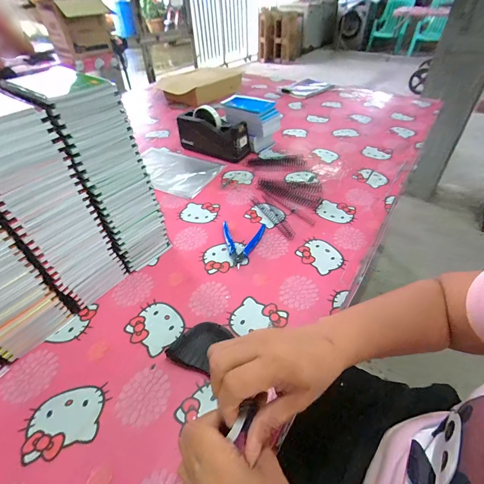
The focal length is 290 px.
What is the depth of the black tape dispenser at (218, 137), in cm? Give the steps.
Edges: (176, 119), (249, 141)
Real size across the line of sight ≈ 20.9 cm
Size in the image = √((249 − 176)² + (141 − 119)²) = 76 px
Distance from the camera = focal length × real size / size in the image = 290 × 20.9 / 76 = 79.8 cm
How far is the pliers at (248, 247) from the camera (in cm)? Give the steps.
Edges: (263, 224), (234, 265)
Real size across the line of sight ≈ 9.6 cm
Size in the image = √((263 − 234)² + (265 − 224)²) = 50 px
Distance from the camera = focal length × real size / size in the image = 290 × 9.6 / 50 = 55.7 cm
